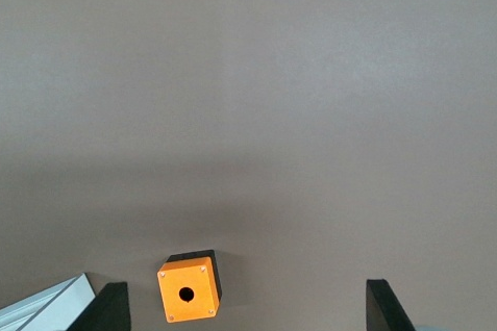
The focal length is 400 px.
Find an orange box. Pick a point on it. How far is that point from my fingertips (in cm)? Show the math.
Where the fingertips would meet: at (248, 286), depth ~ 16.4 cm
Orange box: at (190, 283), depth ~ 57.3 cm
Ahead = object depth - fingertip depth = 57.3 - 16.4 = 40.9 cm
Right of the fingertips ~ -10.9 cm
Down from the fingertips ~ 14.5 cm
Distance = sqrt(ahead**2 + right**2 + down**2) = sqrt(40.9**2 + (-10.9)**2 + 14.5**2) = 44.7 cm
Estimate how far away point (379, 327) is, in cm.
13.0
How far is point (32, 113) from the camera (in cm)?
61.9
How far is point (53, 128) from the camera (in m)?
0.620
